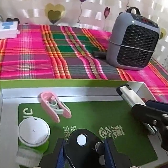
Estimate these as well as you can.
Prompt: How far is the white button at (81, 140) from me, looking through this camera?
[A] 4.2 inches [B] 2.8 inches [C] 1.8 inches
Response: A

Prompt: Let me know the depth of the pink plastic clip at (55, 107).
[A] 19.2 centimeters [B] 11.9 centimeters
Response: A

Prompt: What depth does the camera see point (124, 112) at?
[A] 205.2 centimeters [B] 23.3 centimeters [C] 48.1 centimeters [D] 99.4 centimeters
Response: B

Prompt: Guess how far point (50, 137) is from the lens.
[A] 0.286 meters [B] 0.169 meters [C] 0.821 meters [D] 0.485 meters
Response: B

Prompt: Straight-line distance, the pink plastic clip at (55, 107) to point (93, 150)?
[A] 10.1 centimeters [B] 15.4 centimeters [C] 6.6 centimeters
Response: A

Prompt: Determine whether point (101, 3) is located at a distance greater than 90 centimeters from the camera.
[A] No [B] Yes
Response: A

